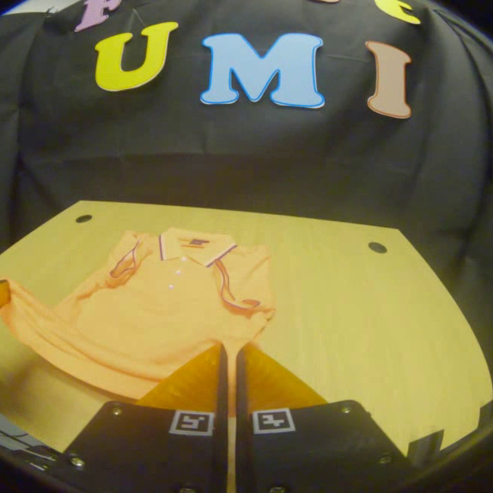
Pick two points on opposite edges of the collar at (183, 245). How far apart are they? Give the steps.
Actual span ~ 15.5 cm
Opposite edges: (158, 242), (228, 252)
Apparent span = sqrt((228 - 158)**2 + (252 - 242)**2) = 71 px
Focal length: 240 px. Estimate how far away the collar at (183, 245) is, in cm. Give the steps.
Depth = focal length * actual span / apparent span = 240 * 15.5 / 71 = 52.4 cm
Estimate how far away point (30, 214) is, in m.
0.679
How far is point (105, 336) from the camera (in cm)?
29.6
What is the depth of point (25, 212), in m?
0.659
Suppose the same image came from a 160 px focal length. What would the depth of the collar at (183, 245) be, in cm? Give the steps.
Depth = focal length * actual span / apparent span = 160 * 15.5 / 71 = 34.9 cm
